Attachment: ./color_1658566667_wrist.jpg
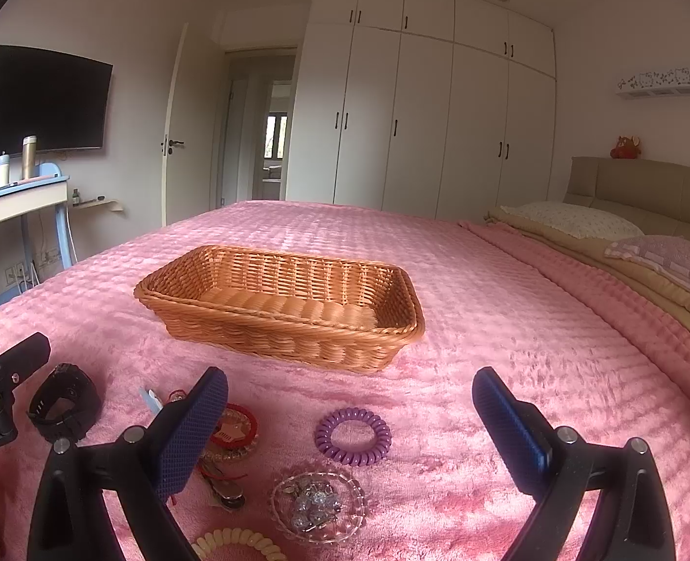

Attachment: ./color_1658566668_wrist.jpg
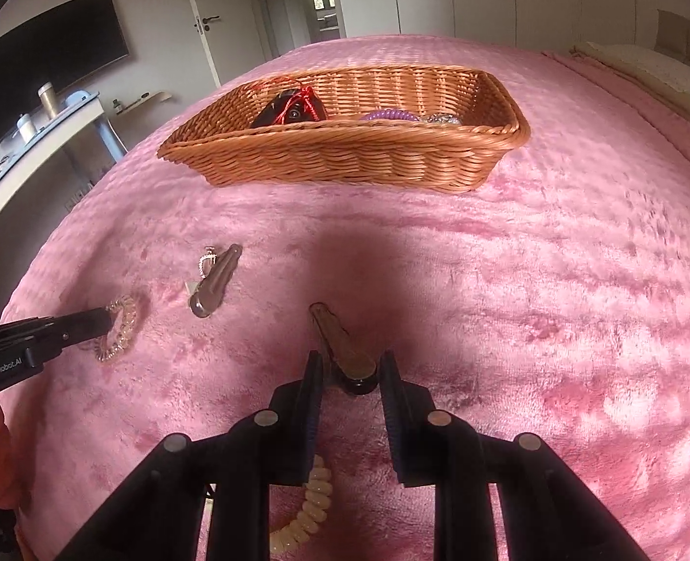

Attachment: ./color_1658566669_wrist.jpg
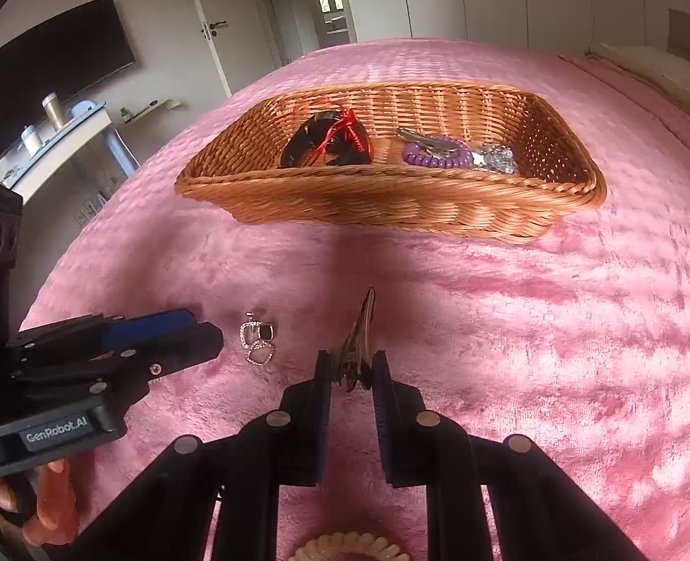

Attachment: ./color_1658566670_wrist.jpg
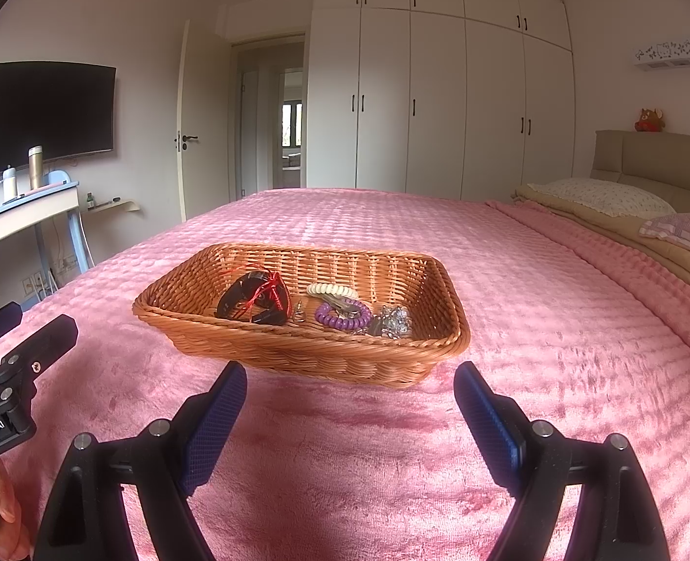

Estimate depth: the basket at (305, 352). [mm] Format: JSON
{"value_mm": 212}
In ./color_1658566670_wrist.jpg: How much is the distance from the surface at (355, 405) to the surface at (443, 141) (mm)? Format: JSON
{"value_mm": 2084}
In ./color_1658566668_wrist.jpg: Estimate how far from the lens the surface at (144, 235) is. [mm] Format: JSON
{"value_mm": 225}
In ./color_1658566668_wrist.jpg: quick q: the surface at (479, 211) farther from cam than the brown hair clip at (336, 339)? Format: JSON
{"value": true}
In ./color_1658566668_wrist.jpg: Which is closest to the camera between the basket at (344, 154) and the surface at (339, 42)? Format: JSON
{"value": "basket at (344, 154)"}
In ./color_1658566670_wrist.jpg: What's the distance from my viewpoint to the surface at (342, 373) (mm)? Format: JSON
{"value_mm": 230}
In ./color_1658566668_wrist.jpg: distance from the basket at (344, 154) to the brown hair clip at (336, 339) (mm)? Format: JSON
{"value_mm": 122}
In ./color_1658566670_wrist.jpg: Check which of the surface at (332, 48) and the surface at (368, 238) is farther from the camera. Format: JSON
{"value": "surface at (332, 48)"}
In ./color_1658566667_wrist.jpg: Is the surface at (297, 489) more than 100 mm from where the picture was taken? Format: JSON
{"value": true}
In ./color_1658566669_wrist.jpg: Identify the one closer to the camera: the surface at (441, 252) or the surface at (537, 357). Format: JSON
{"value": "surface at (537, 357)"}
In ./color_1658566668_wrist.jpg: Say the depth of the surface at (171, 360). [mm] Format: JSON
{"value_mm": 140}
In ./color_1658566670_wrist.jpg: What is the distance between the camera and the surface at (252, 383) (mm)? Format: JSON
{"value_mm": 228}
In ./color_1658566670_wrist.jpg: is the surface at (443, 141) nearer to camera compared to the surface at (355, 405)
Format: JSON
{"value": false}
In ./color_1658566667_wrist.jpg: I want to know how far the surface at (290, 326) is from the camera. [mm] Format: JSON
{"value_mm": 236}
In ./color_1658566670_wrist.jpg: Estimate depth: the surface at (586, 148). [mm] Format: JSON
{"value_mm": 1544}
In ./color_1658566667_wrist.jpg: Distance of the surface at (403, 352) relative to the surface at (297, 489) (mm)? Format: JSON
{"value_mm": 195}
